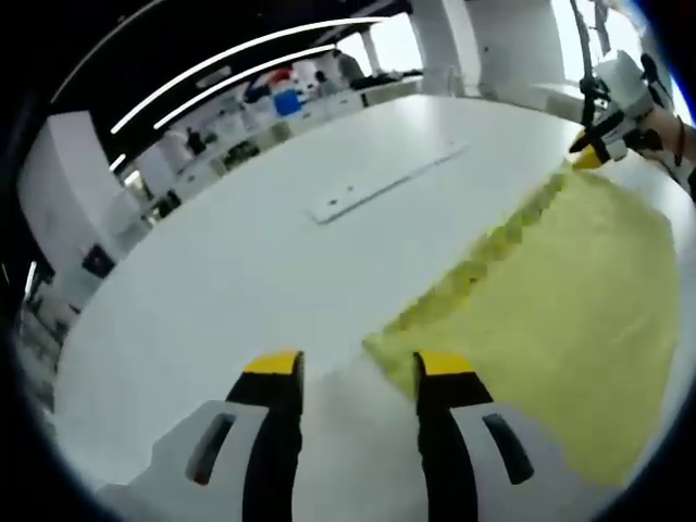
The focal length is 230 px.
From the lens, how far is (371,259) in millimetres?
201

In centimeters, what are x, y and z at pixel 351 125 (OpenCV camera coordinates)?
(-1.5, -39.0, 60.2)

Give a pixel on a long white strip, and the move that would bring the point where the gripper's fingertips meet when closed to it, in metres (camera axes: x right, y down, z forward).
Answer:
(381, 185), offset (0.034, -0.145, 0.163)

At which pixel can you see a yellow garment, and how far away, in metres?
(544,294), 0.122 metres

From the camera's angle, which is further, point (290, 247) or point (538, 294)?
point (290, 247)

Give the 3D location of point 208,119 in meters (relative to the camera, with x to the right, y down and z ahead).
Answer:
(-3.823, -3.591, 4.240)

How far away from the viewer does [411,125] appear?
0.47 metres

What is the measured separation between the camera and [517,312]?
123 mm

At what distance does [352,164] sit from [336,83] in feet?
14.48

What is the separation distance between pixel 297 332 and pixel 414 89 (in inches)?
111.87

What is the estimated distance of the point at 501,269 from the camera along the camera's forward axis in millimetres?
150

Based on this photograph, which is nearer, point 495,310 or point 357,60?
point 495,310

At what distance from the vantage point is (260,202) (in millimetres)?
372

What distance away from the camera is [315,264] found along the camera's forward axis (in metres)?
0.22

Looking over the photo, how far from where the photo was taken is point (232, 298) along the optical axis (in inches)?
8.55

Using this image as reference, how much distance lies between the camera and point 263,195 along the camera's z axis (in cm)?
39.5

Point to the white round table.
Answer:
[218,272]

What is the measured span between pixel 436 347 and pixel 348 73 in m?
4.85

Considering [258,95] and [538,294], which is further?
[258,95]

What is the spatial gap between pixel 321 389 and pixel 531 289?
159mm
